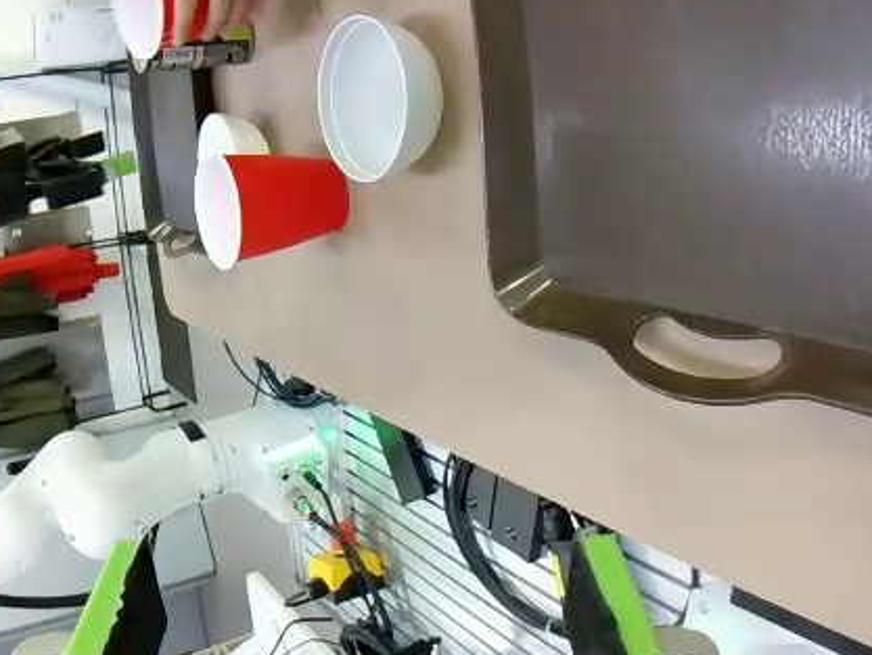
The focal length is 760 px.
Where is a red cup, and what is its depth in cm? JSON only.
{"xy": [262, 206], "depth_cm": 57.0}
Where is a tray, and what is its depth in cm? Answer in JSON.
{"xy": [730, 17], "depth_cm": 28.9}
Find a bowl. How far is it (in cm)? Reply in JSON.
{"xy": [381, 95], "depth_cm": 53.7}
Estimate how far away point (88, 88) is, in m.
3.744
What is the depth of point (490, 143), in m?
0.421
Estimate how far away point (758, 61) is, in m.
0.283
